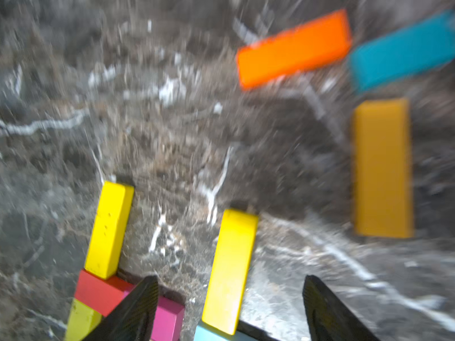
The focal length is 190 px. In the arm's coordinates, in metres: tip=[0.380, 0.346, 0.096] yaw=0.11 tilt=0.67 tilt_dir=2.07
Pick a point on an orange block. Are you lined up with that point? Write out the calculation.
Orange block: pixel (293, 49)
Where the gripper would land if it went straight down: (252, 254)
Gap right in the picture ~ 0.038 m
Gap up in the picture ~ 0.159 m
Picture right, in the arm's axes = (cos(yaw), sin(yaw)) = (cos(0.11), sin(0.11)) = (0.994, 0.110)
Picture up, in the arm's axes = (-sin(yaw), cos(yaw)) = (-0.110, 0.994)
Move = gap right * picture right + gap up * picture up = 0.038 * (0.994, 0.110) + 0.159 * (-0.110, 0.994) = (0.020, 0.162) m
Target = tip + move = (0.380, 0.346) + (0.020, 0.162) = (0.400, 0.508) m
Length of the move = sqrt(0.020**2 + 0.162**2) = 0.163 m
Lined up (within 0.02 m)? 0.163 >= 0.02, so no
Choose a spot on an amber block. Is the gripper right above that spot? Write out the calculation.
Amber block: pixel (382, 168)
Where the gripper would land if it went straight down: (252, 254)
Gap right in the picture ~ 0.094 m
Gap up in the picture ~ 0.062 m
Picture right, in the arm's axes = (cos(yaw), sin(yaw)) = (cos(0.11), sin(0.11)) = (0.994, 0.110)
Picture up, in the arm's axes = (-sin(yaw), cos(yaw)) = (-0.110, 0.994)
Move = gap right * picture right + gap up * picture up = 0.094 * (0.994, 0.110) + 0.062 * (-0.110, 0.994) = (0.087, 0.072) m
Target = tip + move = (0.380, 0.346) + (0.087, 0.072) = (0.467, 0.418) m
Length of the move = sqrt(0.087**2 + 0.072**2) = 0.113 m
Lined up (within 0.02 m)? 0.113 >= 0.02, so no
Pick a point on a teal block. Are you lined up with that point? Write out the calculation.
Teal block: pixel (405, 49)
Where the gripper would land if it went straight down: (252, 254)
Gap right in the picture ~ 0.114 m
Gap up in the picture ~ 0.142 m
Picture right, in the arm's axes = (cos(yaw), sin(yaw)) = (cos(0.11), sin(0.11)) = (0.994, 0.110)
Picture up, in the arm's axes = (-sin(yaw), cos(yaw)) = (-0.110, 0.994)
Move = gap right * picture right + gap up * picture up = 0.114 * (0.994, 0.110) + 0.142 * (-0.110, 0.994) = (0.098, 0.154) m
Target = tip + move = (0.380, 0.346) + (0.098, 0.154) = (0.478, 0.500) m
Length of the move = sqrt(0.098**2 + 0.154**2) = 0.183 m
Lined up (within 0.02 m)? 0.183 >= 0.02, so no
